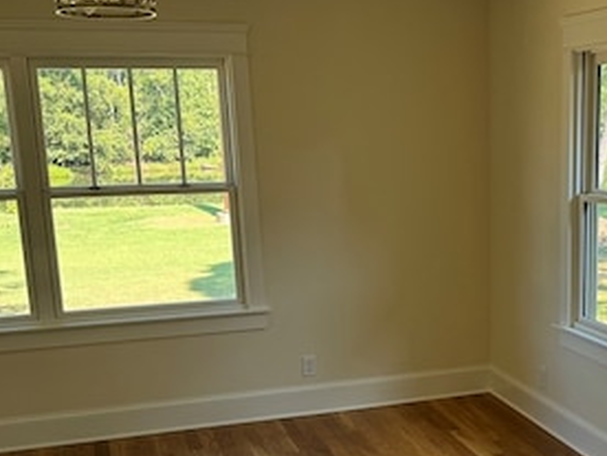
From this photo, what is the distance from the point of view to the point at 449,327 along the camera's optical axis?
5.65m

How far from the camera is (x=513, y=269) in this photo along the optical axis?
17.4 ft

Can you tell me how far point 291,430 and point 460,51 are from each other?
241 centimetres

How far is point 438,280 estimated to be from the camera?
5587 millimetres

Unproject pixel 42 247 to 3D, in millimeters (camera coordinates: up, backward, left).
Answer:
(-123, -5112, 1333)

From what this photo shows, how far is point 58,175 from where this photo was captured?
5.10 metres

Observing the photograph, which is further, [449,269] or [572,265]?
[449,269]

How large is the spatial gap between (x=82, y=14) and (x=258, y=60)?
2144mm

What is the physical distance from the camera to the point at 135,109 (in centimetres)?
518

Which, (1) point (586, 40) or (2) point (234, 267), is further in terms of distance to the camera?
(2) point (234, 267)

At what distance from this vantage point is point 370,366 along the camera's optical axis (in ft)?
18.3

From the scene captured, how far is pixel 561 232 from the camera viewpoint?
182 inches

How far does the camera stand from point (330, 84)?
210 inches

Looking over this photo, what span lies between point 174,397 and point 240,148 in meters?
1.45

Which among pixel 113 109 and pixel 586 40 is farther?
pixel 113 109

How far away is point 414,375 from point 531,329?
866mm

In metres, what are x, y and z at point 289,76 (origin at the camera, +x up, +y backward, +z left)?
(0.82, -5.27, 0.06)

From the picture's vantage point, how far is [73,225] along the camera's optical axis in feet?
16.9

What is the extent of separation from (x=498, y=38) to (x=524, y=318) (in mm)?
1616

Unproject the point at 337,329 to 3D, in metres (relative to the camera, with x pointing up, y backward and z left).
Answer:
(-0.61, -5.50, -0.21)

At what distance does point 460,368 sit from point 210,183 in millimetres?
1901
